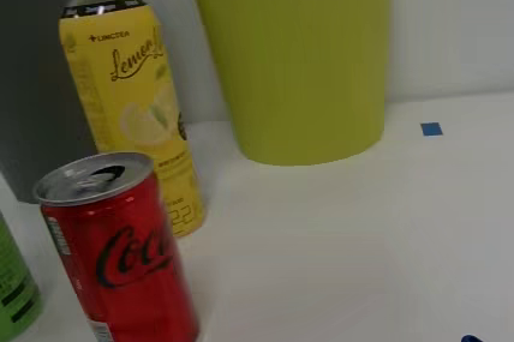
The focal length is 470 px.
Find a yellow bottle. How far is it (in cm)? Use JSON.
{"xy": [131, 108], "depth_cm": 30.6}
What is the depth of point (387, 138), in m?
0.488
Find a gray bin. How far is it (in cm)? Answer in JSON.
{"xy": [36, 61], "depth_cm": 38.2}
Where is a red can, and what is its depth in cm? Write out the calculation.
Pixel: (118, 265)
Edge pixels: (69, 279), (176, 249)
Size in pixels = sqrt((176 - 69)^2 + (279 - 249)^2) = 111 px
Physical size ≈ 4.9 cm
Distance = focal length * physical size / size in pixels = 470 * 4.9 / 111 = 20.7 cm
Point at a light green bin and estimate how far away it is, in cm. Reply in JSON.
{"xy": [300, 13], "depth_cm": 38.1}
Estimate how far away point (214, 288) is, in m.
0.303
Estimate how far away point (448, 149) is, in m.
0.444
